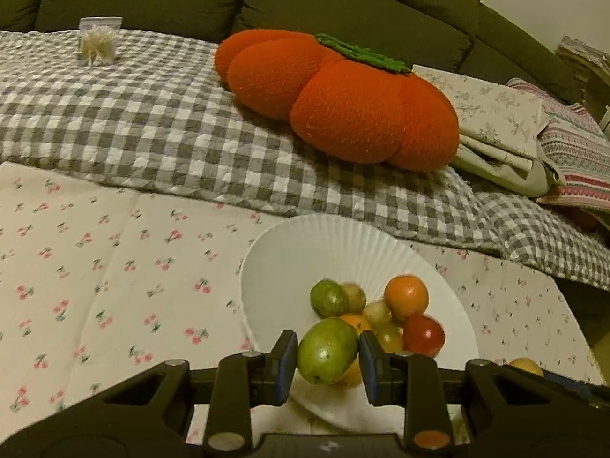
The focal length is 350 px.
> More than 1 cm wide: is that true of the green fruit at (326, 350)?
yes
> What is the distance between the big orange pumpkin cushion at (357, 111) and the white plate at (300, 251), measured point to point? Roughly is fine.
16 cm
